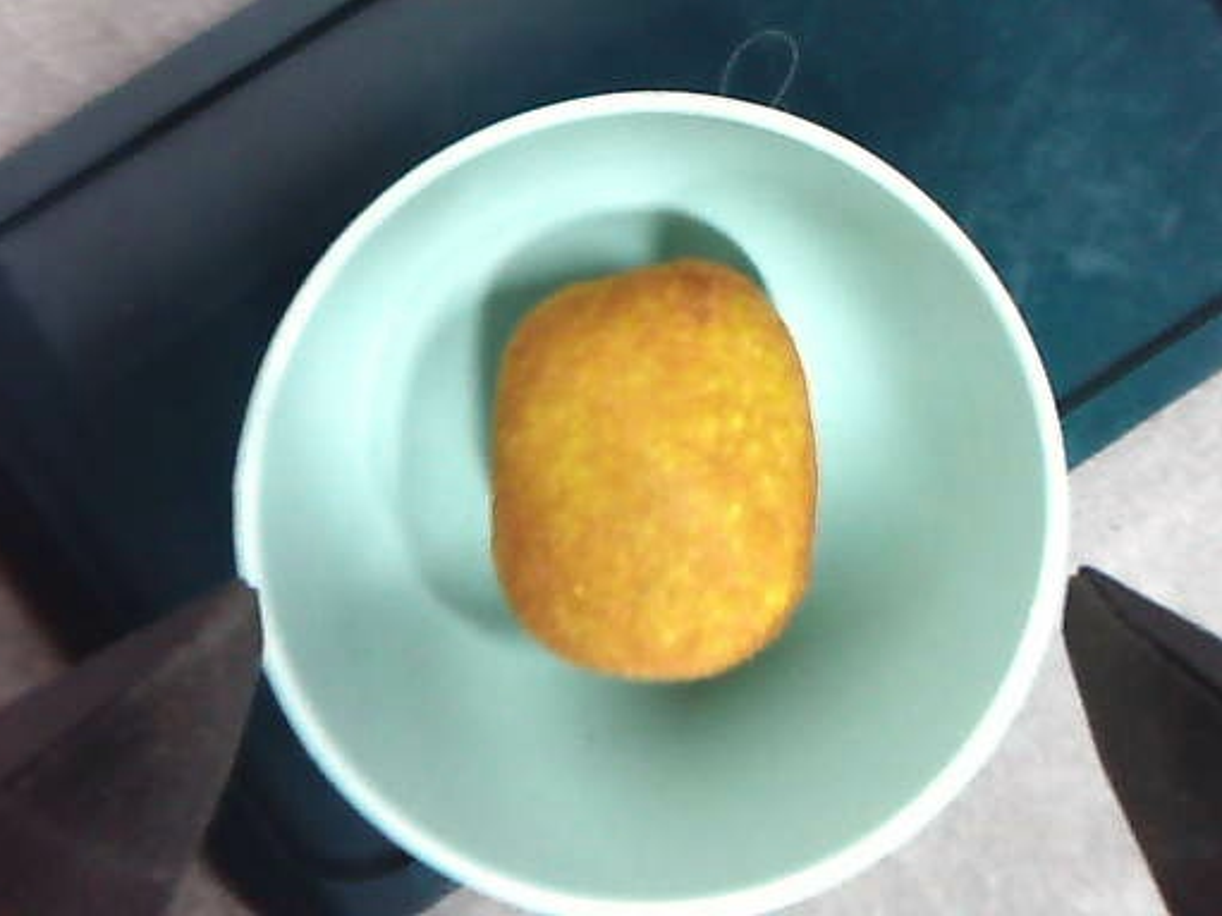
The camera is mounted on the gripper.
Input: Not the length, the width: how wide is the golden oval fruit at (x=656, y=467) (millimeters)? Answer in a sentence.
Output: Width-wise, the golden oval fruit at (x=656, y=467) comes in at 54 mm.
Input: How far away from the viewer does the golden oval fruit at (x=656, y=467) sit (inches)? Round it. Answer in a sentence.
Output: The golden oval fruit at (x=656, y=467) is at a depth of 7 in.
